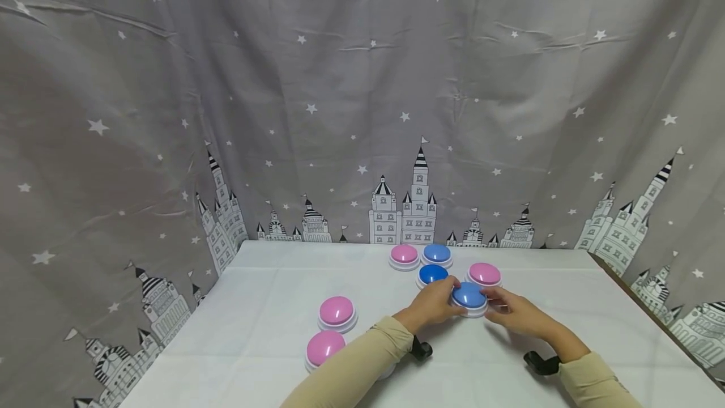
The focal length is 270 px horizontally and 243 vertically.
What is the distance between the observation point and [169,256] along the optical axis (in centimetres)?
54.5

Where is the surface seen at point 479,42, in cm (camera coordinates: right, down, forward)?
(20.1, -34.7, 52.6)

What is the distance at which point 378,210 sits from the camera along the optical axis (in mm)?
768

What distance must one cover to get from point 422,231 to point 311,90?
49.9 cm

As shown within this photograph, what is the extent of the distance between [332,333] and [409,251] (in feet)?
1.030

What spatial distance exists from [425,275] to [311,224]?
0.360 meters

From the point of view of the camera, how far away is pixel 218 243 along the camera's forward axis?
71.2 cm

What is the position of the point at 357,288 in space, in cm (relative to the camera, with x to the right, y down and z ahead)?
(-4.0, 22.5, 65.3)

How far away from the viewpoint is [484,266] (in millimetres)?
686

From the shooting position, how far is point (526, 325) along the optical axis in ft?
1.562

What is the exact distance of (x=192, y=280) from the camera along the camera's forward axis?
62.0 cm

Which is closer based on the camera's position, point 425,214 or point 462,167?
point 462,167

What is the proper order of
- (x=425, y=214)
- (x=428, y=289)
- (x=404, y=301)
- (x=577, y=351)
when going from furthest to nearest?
1. (x=425, y=214)
2. (x=404, y=301)
3. (x=428, y=289)
4. (x=577, y=351)

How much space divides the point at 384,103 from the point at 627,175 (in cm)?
61.0

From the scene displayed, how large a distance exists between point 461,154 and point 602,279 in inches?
19.04

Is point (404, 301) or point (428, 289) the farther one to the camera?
point (404, 301)

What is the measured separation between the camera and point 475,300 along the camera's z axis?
0.613 m

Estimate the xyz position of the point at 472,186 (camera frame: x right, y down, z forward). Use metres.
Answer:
(0.250, -0.050, 0.698)

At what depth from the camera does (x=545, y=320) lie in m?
0.470

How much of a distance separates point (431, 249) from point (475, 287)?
16.2cm

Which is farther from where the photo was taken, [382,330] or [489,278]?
[489,278]

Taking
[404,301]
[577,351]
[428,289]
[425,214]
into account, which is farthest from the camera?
[425,214]

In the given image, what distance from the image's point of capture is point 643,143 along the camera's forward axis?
61.2 cm
